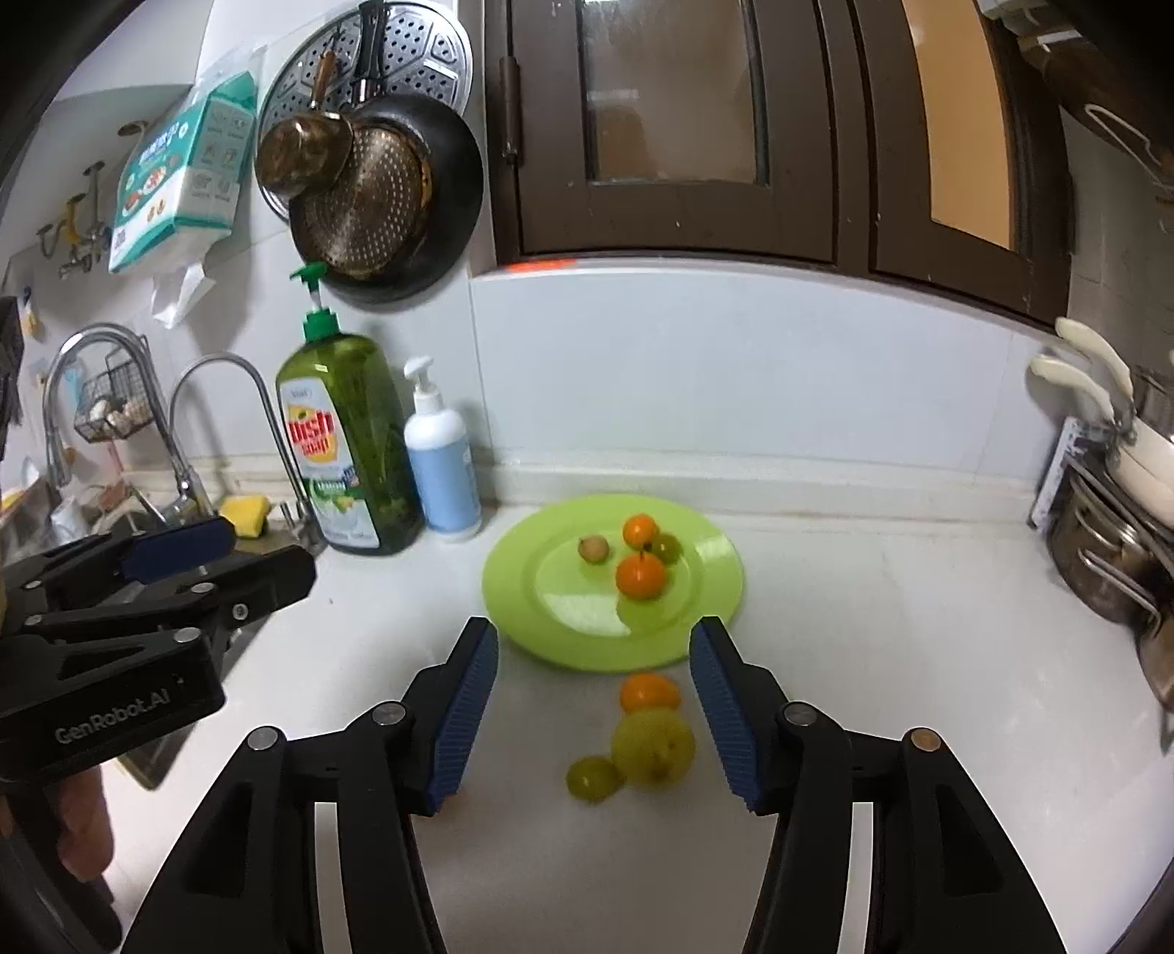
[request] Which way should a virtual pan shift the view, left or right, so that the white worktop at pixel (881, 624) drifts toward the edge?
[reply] Left.
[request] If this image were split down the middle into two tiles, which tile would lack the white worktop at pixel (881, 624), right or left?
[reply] Left.
